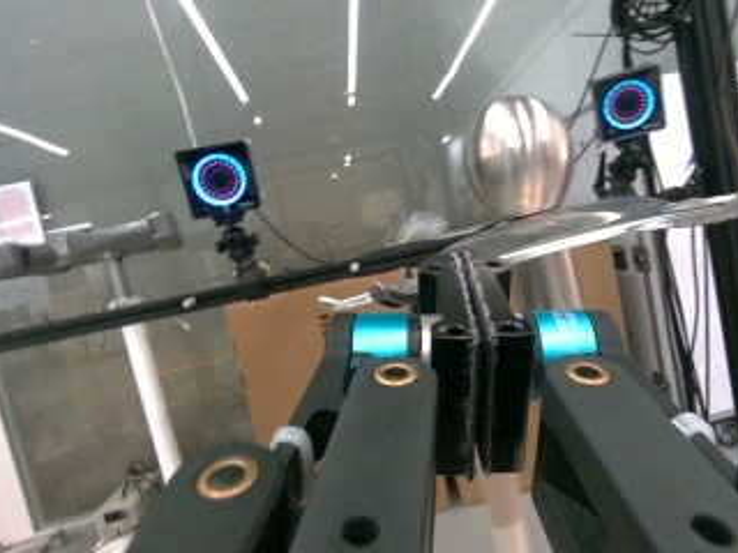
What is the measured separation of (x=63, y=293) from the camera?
2.421 meters

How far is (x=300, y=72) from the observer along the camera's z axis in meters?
2.478

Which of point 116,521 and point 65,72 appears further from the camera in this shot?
point 65,72

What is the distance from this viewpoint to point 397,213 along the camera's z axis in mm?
2591

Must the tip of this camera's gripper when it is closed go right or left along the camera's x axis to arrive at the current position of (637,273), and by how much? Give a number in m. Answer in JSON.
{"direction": "right", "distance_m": 1.054}

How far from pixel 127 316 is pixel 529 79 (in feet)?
7.596

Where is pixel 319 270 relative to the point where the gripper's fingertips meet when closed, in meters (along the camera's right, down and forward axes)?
(-0.119, -0.018, 0.942)

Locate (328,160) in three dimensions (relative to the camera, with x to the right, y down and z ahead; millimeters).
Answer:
(-197, -584, 2534)

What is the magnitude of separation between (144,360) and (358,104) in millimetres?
1527

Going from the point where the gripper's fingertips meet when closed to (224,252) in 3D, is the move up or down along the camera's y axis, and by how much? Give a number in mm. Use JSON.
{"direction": "up", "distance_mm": 54}

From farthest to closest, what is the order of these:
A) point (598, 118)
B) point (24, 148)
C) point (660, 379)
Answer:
point (24, 148)
point (660, 379)
point (598, 118)

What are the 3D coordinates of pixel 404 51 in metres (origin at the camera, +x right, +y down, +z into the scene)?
(0.182, -1.131, 2.505)

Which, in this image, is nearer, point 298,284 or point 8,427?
point 298,284

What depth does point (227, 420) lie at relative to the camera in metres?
2.649

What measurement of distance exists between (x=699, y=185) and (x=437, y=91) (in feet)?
5.507

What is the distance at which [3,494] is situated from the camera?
2.442 meters

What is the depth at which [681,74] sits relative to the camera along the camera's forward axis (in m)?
1.094

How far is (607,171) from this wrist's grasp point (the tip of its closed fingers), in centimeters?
115.0

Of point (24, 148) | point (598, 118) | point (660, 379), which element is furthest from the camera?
point (24, 148)

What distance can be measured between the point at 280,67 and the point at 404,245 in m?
1.764

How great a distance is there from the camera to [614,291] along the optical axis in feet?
6.044

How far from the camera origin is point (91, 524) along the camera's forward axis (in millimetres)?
2369

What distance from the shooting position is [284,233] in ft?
8.356

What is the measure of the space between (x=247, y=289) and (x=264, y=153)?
63.78 inches

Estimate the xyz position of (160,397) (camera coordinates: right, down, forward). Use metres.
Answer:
(-0.817, 0.477, 2.039)

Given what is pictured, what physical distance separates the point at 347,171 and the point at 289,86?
49.2 centimetres

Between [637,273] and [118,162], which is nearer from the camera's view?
[637,273]
